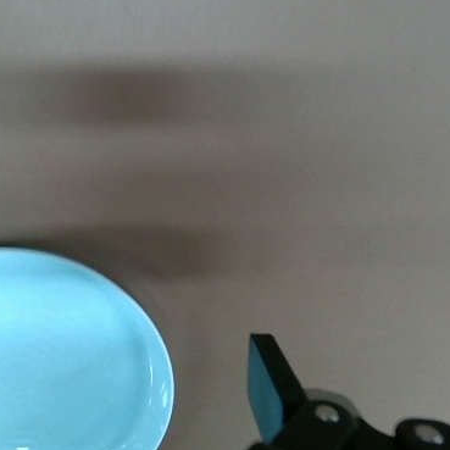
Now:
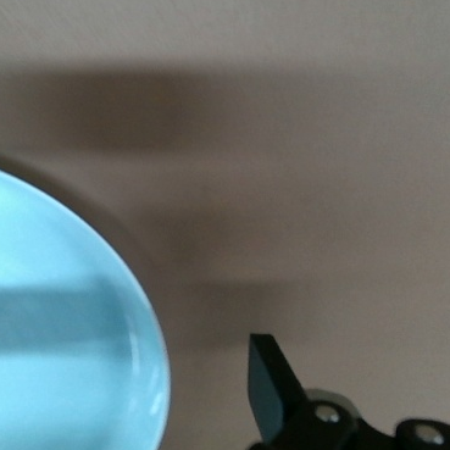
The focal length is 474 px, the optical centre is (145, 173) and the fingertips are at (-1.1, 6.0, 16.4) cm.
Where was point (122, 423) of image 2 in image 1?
[143, 414]
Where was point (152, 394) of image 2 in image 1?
[164, 392]
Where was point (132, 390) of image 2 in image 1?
[151, 391]
